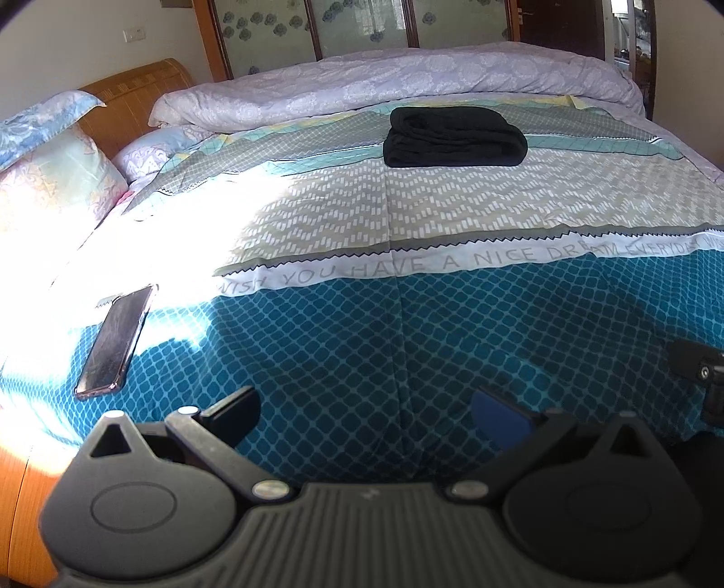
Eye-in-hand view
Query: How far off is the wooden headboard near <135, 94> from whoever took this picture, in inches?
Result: Maybe 40.5 in.
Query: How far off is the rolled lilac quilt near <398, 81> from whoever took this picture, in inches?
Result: Maybe 35.8 in.
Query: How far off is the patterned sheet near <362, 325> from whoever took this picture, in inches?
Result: Maybe 10.1 in.
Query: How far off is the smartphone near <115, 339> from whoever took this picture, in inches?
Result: Maybe 11.4 in.
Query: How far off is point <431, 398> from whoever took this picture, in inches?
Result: Maybe 7.7 in.
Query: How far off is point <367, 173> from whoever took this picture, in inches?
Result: Maybe 19.3 in.
